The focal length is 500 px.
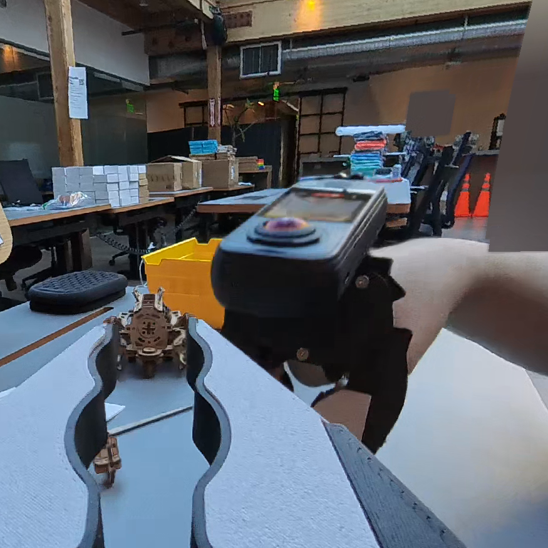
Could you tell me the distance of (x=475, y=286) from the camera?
1.140ft

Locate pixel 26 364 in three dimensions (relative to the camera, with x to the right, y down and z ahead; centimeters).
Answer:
(-30.6, 11.2, 56.6)

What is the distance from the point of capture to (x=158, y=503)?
32.9cm

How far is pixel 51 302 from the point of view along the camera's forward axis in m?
0.789

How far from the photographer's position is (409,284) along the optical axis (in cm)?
31.9

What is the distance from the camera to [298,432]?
9.3 centimetres

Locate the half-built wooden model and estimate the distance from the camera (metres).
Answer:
[148,331], 0.556 metres

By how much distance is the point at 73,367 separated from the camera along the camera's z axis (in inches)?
4.05

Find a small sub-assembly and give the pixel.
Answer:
[107, 461]

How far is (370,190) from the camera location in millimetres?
239

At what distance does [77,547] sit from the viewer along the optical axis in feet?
0.201
